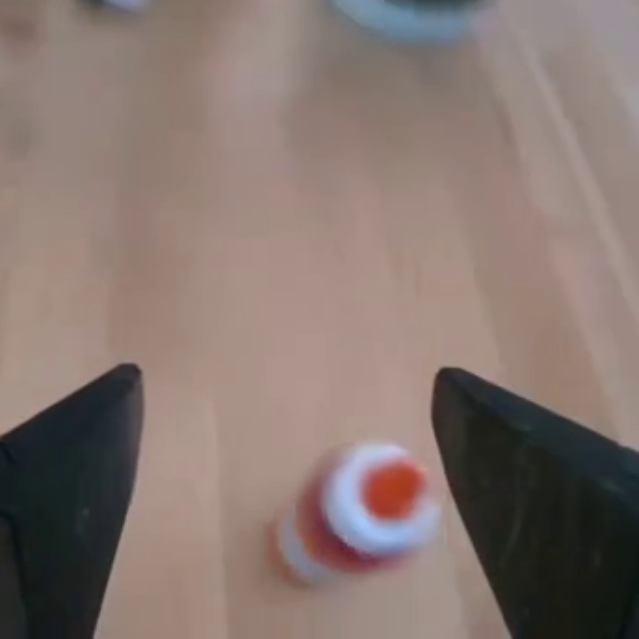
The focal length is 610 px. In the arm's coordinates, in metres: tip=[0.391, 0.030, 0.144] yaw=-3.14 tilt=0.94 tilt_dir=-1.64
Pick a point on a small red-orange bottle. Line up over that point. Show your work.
Small red-orange bottle: at (357, 515)
Going straight down, the gripper lands at: (225, 559)
Offset right in the picture ≈ 0.029 m
Offset up in the picture ≈ -0.003 m
Picture right, in the arm's axes = (cos(yaw), sin(yaw)) = (cos(-3.14), sin(-3.14)) = (-1.000, -0.002)
Picture up, in the arm's axes = (-sin(yaw), cos(yaw)) = (0.002, -1.000)
Move = offset right × picture right + offset up × picture up = 0.029 × (-1.000, -0.002) + (-0.003) × (0.002, -1.000) = (-0.029, 0.003) m
Target = tip + move = (0.391, 0.030) + (-0.029, 0.003) = (0.362, 0.033) m
Distance to move = √((-0.029)² + 0.003²) = 0.029 m
Lined up before the move (within 0.02 m)? 0.029 ≥ 0.02, so no
